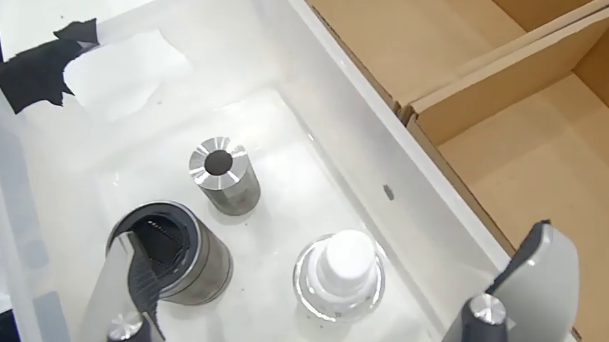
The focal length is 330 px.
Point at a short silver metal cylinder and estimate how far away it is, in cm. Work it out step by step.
Position in the image: (220, 168)
Endpoints: (201, 143), (254, 207)
Apparent span = √((254 - 201)² + (207 - 143)²) = 83 px
Actual span ≈ 5.7 cm
Depth = focal length · actual span / apparent span = 330 · 5.7 / 83 = 22.7 cm
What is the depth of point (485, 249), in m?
0.141
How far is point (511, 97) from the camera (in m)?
0.259
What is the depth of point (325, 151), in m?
0.266
